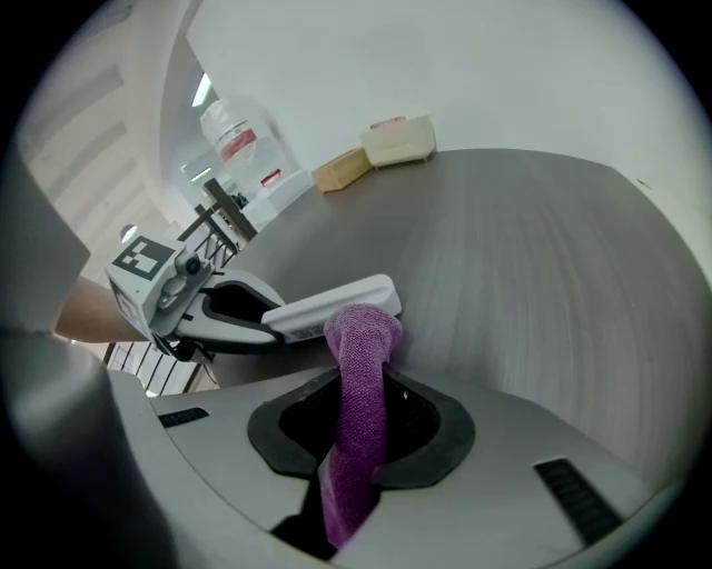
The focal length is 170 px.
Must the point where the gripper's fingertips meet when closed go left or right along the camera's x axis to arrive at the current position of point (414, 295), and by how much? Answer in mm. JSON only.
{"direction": "right", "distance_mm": 60}

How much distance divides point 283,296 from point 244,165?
0.683 m

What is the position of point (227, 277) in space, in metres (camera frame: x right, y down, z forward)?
(-0.157, -0.004, 0.166)

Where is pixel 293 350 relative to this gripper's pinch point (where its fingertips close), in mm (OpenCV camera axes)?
(-71, 26, 67)

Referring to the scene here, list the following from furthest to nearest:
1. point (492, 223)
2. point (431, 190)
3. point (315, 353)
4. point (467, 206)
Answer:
point (431, 190) → point (467, 206) → point (492, 223) → point (315, 353)

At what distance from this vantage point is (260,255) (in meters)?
0.399

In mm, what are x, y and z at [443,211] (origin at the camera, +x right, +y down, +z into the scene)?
(128, -109, 239)

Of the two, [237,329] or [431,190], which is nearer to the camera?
[237,329]

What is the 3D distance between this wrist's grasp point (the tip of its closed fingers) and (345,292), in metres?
0.053

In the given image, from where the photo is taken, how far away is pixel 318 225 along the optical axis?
37.3cm

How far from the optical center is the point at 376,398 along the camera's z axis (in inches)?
3.10

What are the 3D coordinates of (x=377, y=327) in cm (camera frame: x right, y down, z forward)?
(1.0, 2.8, 10.0)

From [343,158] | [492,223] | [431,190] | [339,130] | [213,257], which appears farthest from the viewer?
[213,257]

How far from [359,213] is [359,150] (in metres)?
0.348

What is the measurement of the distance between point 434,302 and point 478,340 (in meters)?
0.052

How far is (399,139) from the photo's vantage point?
39.8 centimetres

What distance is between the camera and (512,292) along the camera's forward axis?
12.5 cm

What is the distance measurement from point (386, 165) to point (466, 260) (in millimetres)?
490

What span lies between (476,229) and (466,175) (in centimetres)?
21.3

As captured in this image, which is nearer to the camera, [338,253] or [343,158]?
[338,253]

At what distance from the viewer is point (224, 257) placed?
6.887 ft

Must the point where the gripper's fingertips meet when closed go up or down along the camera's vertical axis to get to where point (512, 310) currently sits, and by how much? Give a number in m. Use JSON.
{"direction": "up", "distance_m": 0.027}

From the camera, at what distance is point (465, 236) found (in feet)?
0.624

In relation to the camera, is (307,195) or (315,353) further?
(307,195)

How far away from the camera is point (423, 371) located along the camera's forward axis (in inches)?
4.71

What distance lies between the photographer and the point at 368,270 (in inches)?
8.41

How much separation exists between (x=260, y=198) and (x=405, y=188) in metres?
0.611
